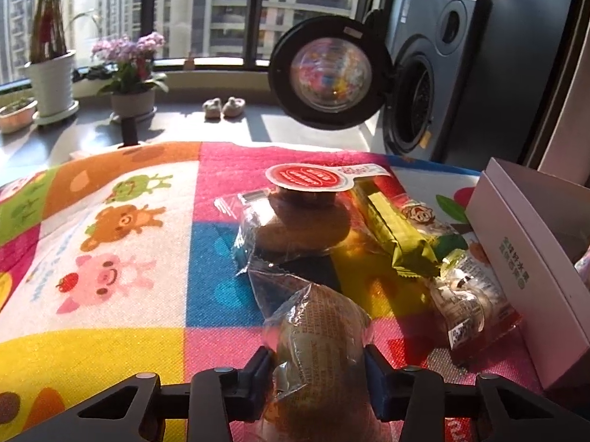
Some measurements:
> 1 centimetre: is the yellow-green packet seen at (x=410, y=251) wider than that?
Yes
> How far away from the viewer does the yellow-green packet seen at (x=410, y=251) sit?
21.3 centimetres
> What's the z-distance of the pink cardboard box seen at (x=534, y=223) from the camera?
22.1 centimetres
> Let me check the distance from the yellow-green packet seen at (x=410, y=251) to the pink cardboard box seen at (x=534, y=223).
10.2 centimetres
